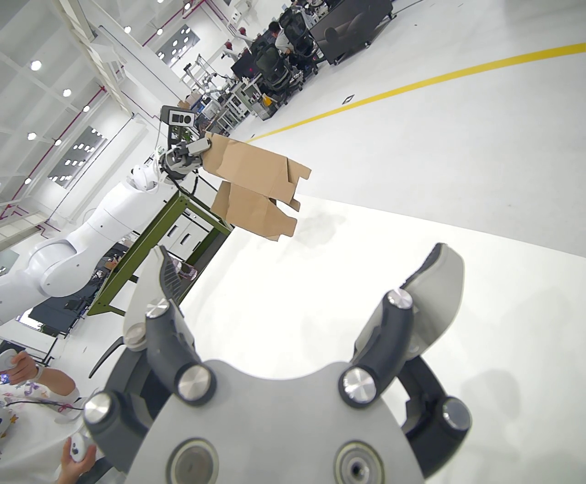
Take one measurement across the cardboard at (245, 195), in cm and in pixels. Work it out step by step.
True size ≈ 15.8 cm
Endpoints: (235, 225), (261, 149)
Apparent size = √((261 - 235)² + (225 - 149)²) = 80 px
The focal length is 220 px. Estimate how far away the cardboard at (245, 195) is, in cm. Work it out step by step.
Distance from the camera = focal length · true size / apparent size = 220 · 15.8 / 80 = 43.5 cm
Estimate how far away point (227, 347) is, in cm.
46.6
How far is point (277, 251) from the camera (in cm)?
53.6
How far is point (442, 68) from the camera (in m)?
1.31
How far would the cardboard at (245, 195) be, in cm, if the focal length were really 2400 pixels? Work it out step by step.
Distance from the camera = focal length · true size / apparent size = 2400 · 15.8 / 80 = 474.0 cm
